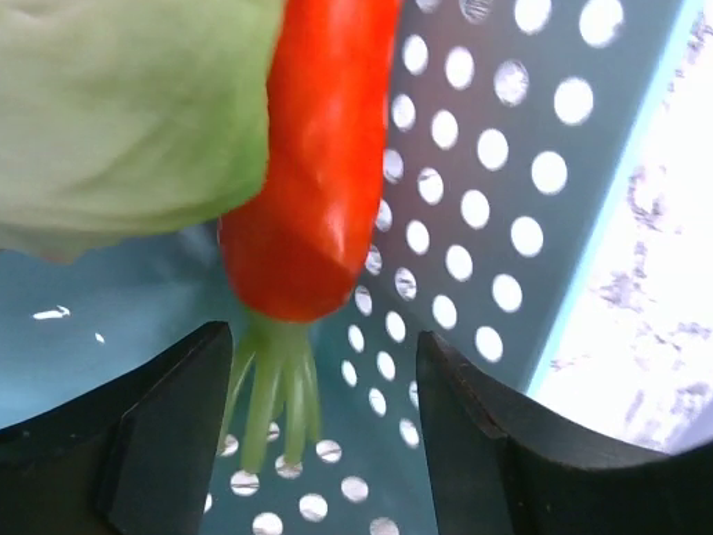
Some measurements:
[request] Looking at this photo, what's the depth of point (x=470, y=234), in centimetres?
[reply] 13.1 cm
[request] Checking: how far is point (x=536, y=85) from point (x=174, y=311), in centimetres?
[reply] 11.4 cm
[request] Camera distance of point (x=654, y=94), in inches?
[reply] 4.0 in
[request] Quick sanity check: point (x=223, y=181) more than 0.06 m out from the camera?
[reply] yes
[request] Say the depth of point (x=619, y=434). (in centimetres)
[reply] 48.5 cm
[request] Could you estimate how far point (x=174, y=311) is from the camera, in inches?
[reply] 6.2 in
